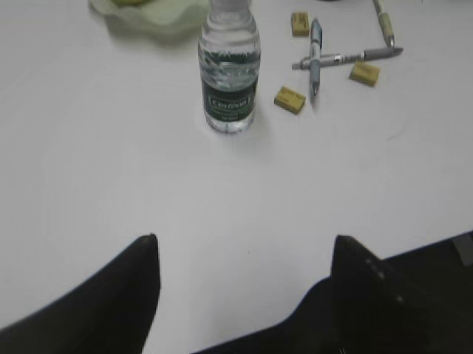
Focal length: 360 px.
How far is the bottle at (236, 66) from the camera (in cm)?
32.9
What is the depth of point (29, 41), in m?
0.473
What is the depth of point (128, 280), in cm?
9.1
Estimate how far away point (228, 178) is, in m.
0.391
